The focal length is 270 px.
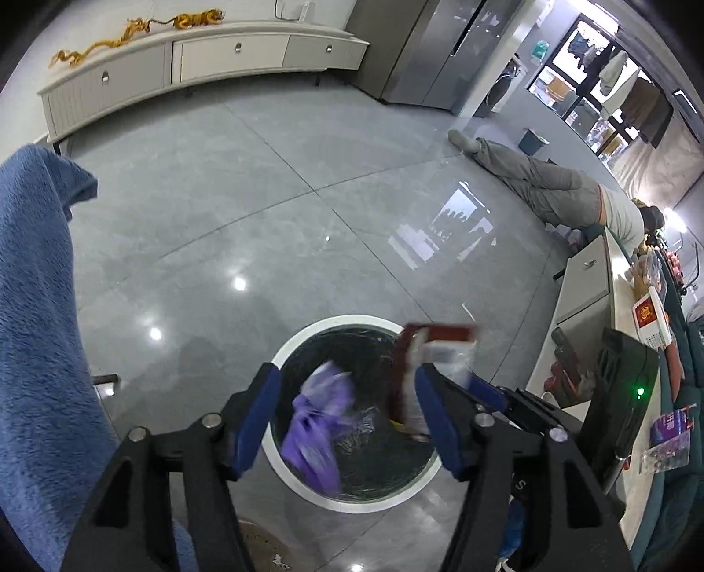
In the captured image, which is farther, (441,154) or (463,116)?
(463,116)

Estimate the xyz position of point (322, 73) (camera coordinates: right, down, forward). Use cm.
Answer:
(-17.6, -151.0, 135.9)

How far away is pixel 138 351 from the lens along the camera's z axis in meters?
0.441

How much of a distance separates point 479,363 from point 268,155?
0.965 m

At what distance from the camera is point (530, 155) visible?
7.427ft

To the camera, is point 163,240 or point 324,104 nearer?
point 163,240

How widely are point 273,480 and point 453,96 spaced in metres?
2.544

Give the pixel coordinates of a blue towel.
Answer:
[40, 335]

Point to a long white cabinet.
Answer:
(198, 62)

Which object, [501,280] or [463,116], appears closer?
[501,280]

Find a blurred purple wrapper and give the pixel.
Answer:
(315, 436)

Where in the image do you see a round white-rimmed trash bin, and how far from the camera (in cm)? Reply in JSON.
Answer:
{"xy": [288, 348], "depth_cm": 29.4}

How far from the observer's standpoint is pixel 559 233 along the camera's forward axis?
4.828 feet

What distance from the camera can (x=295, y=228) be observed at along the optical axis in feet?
2.352

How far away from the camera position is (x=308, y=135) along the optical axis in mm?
970

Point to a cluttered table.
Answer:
(625, 299)

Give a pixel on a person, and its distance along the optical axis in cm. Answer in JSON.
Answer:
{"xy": [550, 185], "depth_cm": 121.0}

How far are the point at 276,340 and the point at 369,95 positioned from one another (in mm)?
1719

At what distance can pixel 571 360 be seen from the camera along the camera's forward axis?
2.017 ft

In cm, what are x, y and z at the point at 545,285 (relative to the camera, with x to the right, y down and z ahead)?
(93.7, -5.2, 103.7)

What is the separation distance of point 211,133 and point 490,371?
1294 millimetres

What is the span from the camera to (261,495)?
0.397 m

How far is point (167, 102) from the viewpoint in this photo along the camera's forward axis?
2.831 feet
